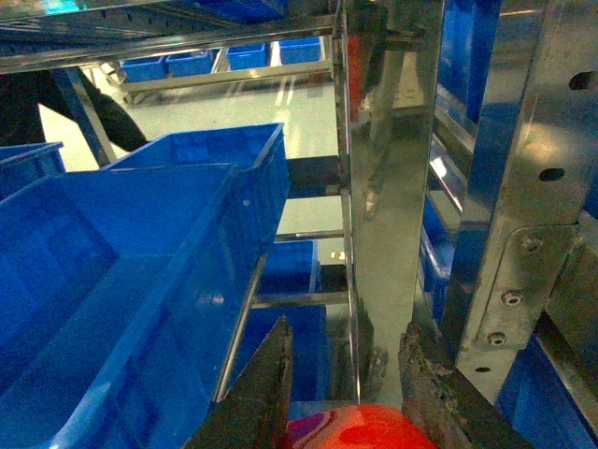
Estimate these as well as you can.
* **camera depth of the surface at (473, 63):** 54.5 centimeters.
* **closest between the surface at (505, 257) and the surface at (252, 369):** The surface at (252, 369).
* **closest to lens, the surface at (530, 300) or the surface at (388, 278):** The surface at (388, 278).
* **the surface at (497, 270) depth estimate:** 25.7 centimeters.
